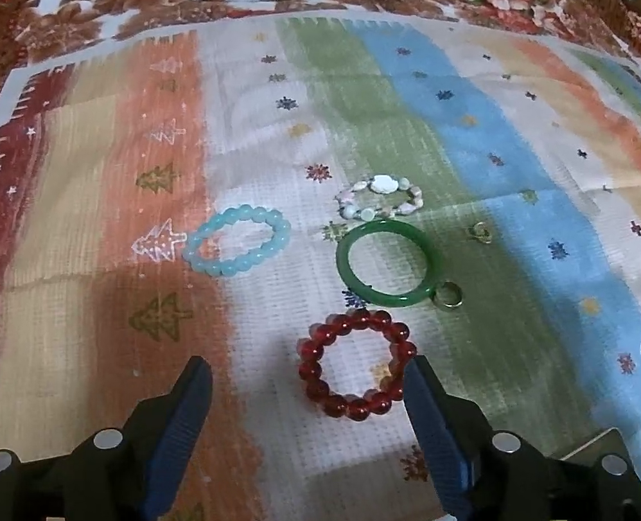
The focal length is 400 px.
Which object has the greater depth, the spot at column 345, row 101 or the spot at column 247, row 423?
the spot at column 345, row 101

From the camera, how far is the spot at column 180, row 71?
~420 millimetres

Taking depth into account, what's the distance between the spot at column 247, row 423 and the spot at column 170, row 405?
~126 millimetres

